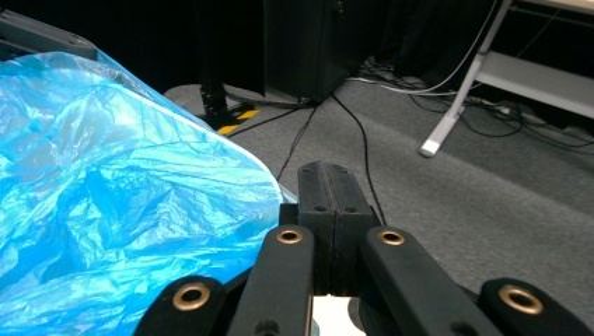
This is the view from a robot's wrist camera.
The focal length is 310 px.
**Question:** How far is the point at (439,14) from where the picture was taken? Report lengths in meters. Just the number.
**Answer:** 1.602

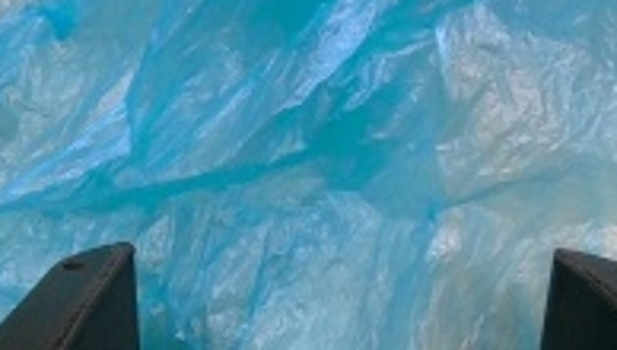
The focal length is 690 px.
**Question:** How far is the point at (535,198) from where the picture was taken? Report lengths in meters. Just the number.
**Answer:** 0.119

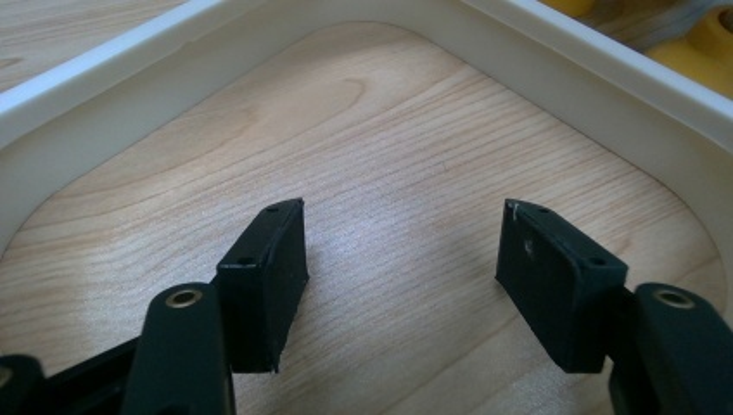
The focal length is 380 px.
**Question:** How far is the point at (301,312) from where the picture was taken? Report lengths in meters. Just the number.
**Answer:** 0.102

